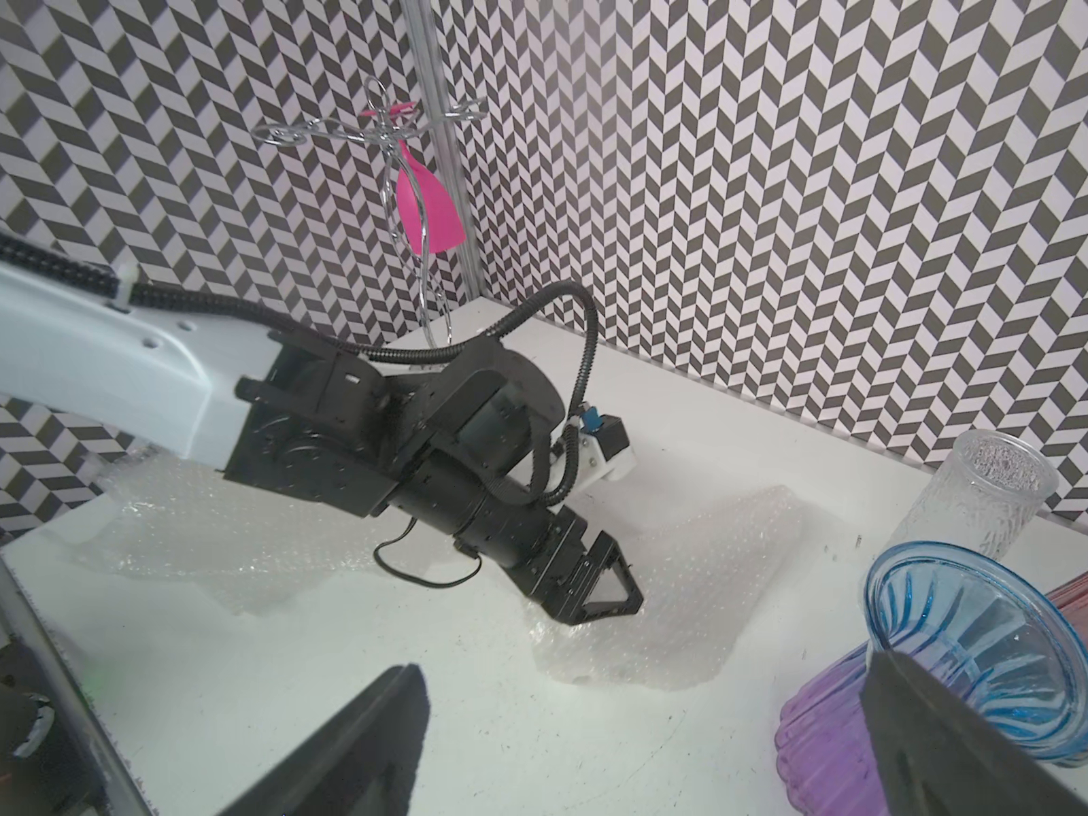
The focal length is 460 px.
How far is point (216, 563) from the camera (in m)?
0.470
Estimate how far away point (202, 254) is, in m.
0.589
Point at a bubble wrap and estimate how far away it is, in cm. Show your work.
Pixel: (707, 565)
Endpoints: (535, 658), (778, 569)
Size in pixels = √((778 - 535)² + (658 - 569)²) = 259 px
True size ≈ 26.1 cm
Distance = focal length · true size / size in pixels = 460 · 26.1 / 259 = 46.4 cm
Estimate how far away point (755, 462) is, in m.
0.608
